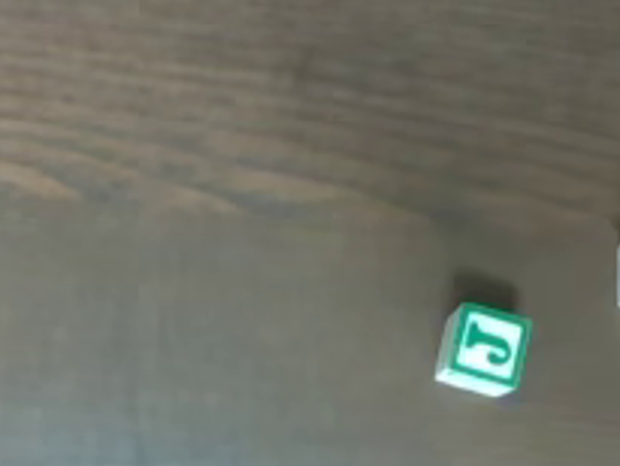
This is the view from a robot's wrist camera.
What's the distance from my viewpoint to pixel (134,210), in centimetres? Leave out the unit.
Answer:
44.6
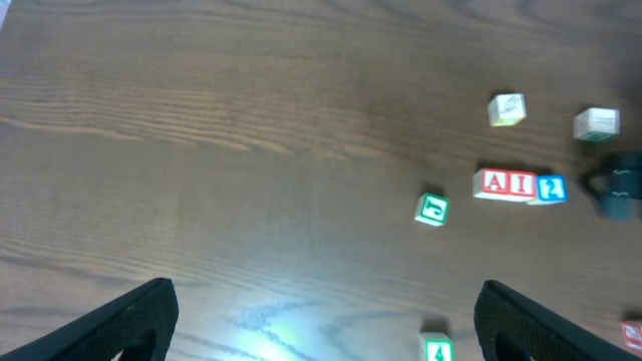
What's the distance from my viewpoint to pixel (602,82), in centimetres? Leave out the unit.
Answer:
42.3
